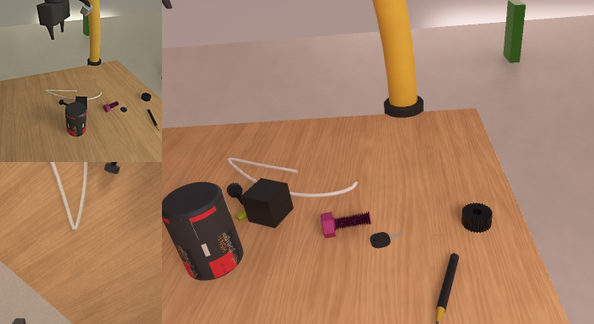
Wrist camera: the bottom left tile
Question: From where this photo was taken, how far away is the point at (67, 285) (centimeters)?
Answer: Roughly 50.5 centimeters

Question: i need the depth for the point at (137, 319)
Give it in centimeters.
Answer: Roughly 56.1 centimeters

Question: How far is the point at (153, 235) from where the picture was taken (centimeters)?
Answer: Roughly 43.9 centimeters

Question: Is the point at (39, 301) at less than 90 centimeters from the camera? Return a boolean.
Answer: False

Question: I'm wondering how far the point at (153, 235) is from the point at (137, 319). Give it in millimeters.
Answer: Roughly 232 millimeters

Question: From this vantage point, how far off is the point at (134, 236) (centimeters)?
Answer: Roughly 44.0 centimeters

